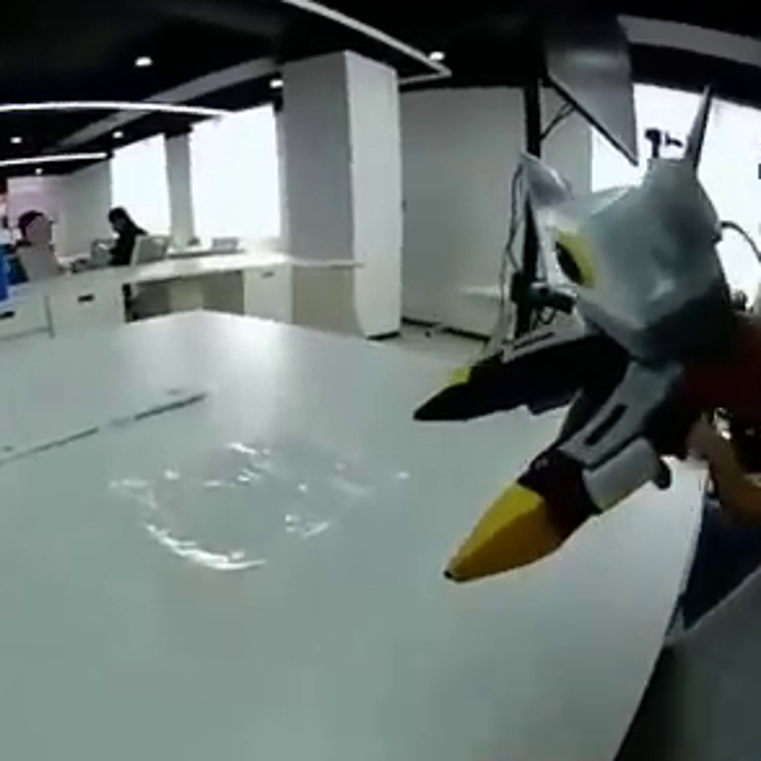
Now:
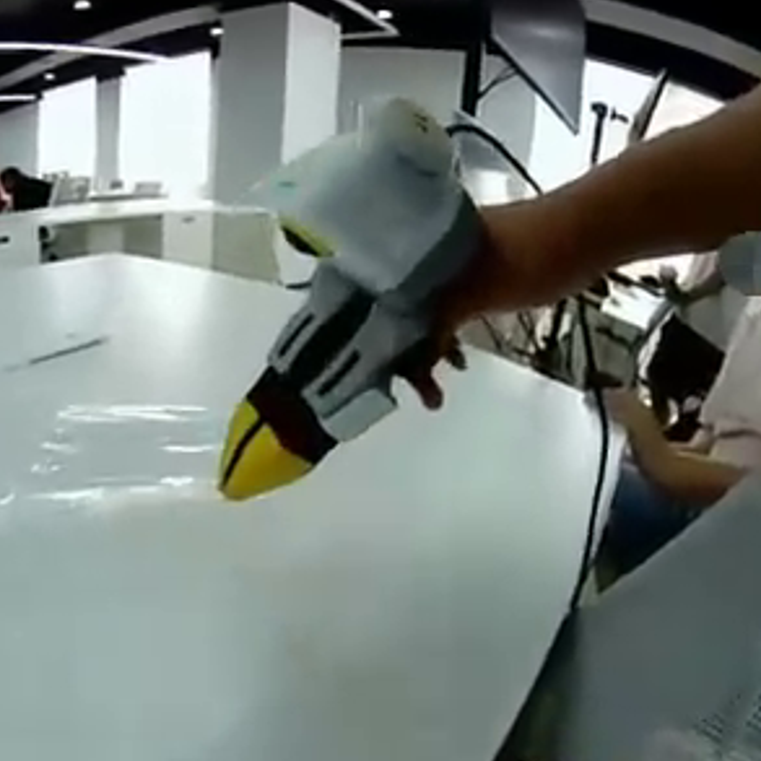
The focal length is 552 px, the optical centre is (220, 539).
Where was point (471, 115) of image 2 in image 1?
[537, 157]
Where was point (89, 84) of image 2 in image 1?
[158, 141]
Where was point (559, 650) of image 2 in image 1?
[655, 689]
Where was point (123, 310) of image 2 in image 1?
[222, 366]
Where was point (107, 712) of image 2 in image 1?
[226, 756]
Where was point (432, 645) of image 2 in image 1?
[534, 688]
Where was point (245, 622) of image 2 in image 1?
[357, 670]
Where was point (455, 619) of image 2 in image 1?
[555, 663]
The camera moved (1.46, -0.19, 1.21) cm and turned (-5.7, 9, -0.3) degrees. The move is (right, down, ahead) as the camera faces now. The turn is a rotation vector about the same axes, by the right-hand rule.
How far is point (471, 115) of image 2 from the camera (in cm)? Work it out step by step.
Same point in image 1: (537, 157)
Lens distortion: too large to triangulate
Estimated depth: about 71.3 cm
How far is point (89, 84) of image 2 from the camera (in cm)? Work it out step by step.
Same point in image 1: (158, 141)
Lens distortion: too large to triangulate
Estimated depth: about 470.7 cm
